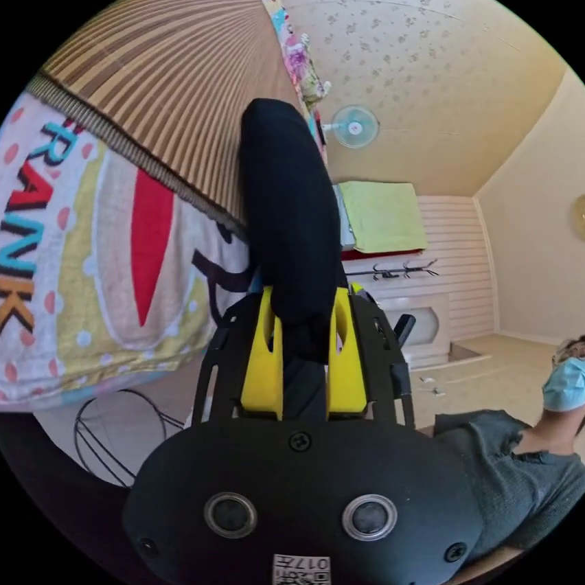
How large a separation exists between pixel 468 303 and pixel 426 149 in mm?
1981

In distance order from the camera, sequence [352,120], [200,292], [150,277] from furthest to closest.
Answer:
[352,120] → [200,292] → [150,277]

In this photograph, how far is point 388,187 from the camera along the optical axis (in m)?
1.92

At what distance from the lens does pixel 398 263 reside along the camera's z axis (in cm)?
208.5

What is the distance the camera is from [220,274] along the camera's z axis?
5.21 inches

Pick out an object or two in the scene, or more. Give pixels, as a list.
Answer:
- black pants [285, 196]

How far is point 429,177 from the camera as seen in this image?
5.632ft

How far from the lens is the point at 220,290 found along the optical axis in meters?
0.13

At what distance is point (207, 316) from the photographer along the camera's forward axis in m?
0.12

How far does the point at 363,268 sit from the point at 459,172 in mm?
1767

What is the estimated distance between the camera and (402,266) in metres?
2.07

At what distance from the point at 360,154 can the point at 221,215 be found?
2.07m

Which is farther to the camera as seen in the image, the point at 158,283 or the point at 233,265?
the point at 233,265

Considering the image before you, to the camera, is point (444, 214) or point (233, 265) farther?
point (444, 214)

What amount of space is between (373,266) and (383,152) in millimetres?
1271

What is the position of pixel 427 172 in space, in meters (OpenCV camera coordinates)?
(1.542, -1.410, 1.642)

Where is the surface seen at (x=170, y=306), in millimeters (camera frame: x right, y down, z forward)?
(-67, 8, 95)

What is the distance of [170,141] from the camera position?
77mm
